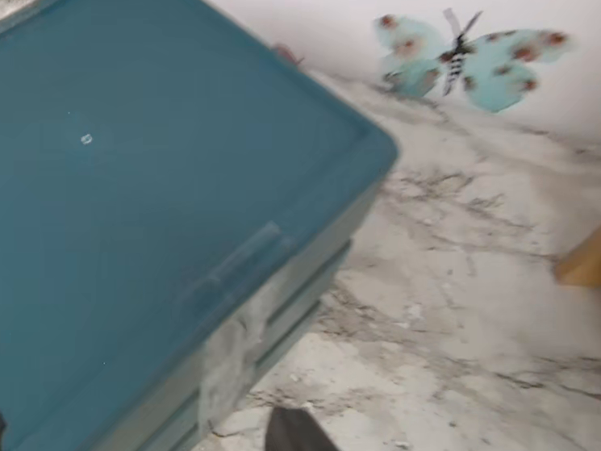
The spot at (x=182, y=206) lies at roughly 21.5 cm from the camera.
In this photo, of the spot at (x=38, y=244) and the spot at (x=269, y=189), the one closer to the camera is the spot at (x=38, y=244).
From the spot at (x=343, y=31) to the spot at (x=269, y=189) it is 36.7 cm.
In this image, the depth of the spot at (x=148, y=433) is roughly 22.2 cm.
